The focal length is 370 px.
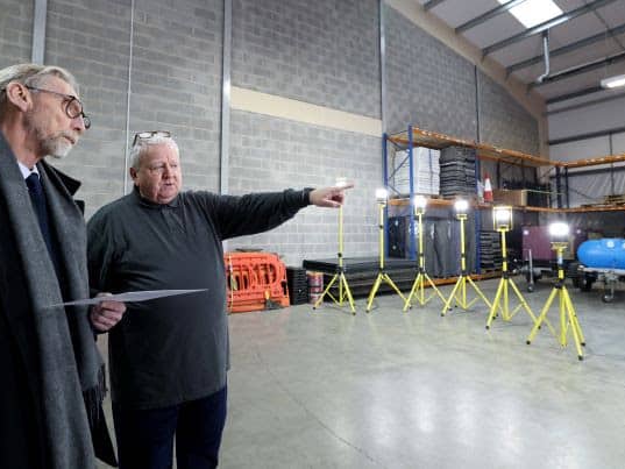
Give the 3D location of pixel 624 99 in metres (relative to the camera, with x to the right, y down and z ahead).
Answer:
(9.33, -4.05, 11.56)

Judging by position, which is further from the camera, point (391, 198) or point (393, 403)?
point (391, 198)

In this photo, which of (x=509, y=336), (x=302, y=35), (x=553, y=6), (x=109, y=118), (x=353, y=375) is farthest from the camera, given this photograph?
(x=553, y=6)

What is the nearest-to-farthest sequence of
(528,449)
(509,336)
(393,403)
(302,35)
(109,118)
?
(528,449) < (393,403) < (509,336) < (109,118) < (302,35)

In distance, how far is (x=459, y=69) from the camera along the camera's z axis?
10.2m

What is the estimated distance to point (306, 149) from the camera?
23.1 feet

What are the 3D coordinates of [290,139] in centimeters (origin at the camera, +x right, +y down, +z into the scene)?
(-42, -177, 682)

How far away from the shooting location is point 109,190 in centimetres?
514

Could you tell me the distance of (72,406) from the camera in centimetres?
89

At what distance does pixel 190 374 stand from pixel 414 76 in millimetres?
9273

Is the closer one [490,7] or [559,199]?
[490,7]

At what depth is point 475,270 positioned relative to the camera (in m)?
9.17

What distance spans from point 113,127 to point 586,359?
20.4 ft

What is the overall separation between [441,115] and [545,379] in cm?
793

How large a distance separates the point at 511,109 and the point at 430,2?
15.7 feet

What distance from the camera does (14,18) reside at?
4.50 m

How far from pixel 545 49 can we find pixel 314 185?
25.8 feet

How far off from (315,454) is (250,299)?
150 inches

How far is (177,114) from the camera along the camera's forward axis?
5652 mm

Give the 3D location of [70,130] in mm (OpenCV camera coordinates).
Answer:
(-698, -298, 1028)

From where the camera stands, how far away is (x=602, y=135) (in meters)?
12.1

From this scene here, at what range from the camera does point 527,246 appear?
907 cm

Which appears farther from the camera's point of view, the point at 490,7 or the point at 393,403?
the point at 490,7
